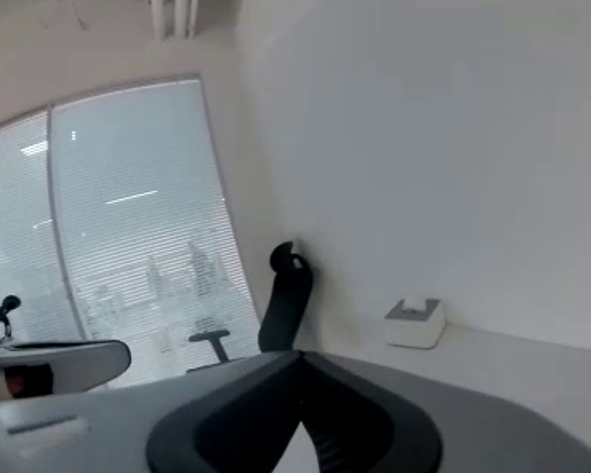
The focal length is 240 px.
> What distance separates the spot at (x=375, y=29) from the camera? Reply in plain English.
Its depth is about 0.468 meters.
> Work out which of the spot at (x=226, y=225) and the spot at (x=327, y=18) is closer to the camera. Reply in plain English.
Closer: the spot at (x=327, y=18)
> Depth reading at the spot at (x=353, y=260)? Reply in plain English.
About 0.855 meters from the camera.
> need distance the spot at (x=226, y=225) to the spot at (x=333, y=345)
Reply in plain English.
I get 0.913 meters.
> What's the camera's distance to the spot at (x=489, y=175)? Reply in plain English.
It's roughly 0.363 meters from the lens.
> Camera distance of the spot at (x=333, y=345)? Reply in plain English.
I'd say 1.184 meters.
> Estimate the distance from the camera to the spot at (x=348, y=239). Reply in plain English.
I'd estimate 0.850 meters.
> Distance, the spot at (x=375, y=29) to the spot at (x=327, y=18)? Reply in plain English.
Close to 0.234 meters.
